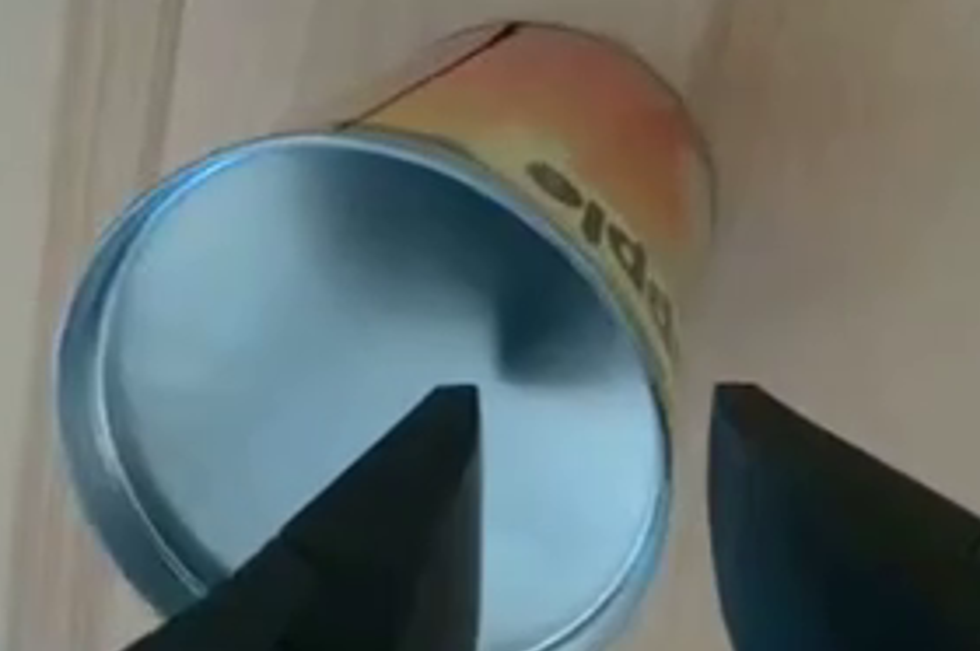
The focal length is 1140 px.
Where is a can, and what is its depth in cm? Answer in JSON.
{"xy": [435, 239], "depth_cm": 12.0}
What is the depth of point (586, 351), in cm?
12.2
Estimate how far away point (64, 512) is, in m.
0.255
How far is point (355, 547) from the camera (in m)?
0.071
